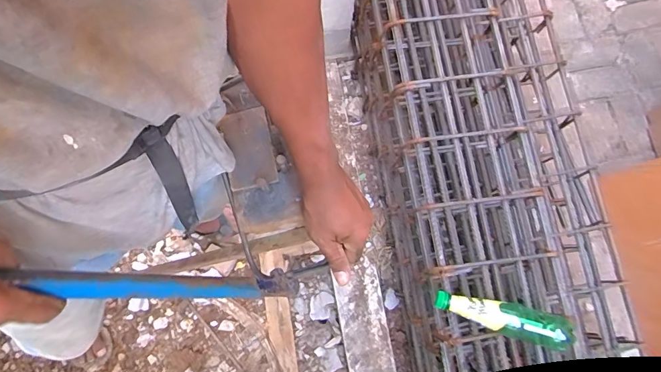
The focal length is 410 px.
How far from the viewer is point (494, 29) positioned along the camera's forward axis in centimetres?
85.5

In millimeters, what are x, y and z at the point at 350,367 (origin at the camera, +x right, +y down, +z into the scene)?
(54, 501, 1119)

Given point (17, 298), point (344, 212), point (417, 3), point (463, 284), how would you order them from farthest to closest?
point (417, 3)
point (463, 284)
point (344, 212)
point (17, 298)

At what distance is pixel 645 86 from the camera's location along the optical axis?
1436mm

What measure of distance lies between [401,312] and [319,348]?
25.9cm

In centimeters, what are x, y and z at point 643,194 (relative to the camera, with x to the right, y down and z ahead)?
(92.6, 2.6, 122.8)

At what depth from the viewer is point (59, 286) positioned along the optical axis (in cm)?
30.8

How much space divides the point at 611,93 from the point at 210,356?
5.002 feet

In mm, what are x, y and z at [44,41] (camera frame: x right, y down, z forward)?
(-127, -64, 180)

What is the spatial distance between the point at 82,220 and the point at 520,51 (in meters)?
1.222

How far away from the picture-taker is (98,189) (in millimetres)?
345

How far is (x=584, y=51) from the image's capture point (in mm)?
1381

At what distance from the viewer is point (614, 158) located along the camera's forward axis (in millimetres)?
1363

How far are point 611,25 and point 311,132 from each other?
5.108 ft

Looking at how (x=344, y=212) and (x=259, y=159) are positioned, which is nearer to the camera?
(x=344, y=212)

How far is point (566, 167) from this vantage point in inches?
42.65

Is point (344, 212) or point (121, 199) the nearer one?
point (121, 199)

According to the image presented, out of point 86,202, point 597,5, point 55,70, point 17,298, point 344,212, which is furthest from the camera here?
point 597,5

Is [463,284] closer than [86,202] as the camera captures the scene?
No

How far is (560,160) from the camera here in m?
1.089

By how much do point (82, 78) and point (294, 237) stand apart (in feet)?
1.249

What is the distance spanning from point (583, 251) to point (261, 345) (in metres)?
0.886

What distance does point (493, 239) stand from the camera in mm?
920
